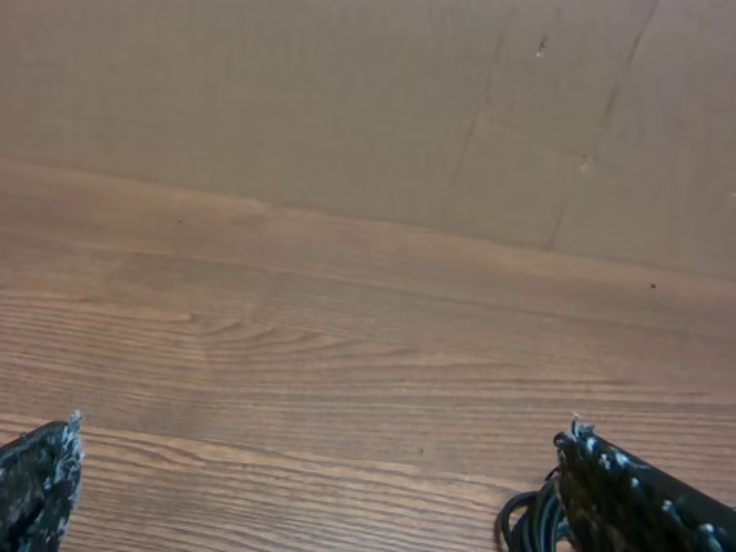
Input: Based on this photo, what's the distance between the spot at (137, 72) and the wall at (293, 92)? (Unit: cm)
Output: 17.6
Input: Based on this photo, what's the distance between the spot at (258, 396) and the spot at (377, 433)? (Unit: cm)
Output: 8.3
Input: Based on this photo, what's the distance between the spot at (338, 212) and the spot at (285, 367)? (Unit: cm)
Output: 29.8
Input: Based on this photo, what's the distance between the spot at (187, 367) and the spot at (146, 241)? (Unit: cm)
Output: 18.6
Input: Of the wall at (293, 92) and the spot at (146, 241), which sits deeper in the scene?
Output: wall at (293, 92)
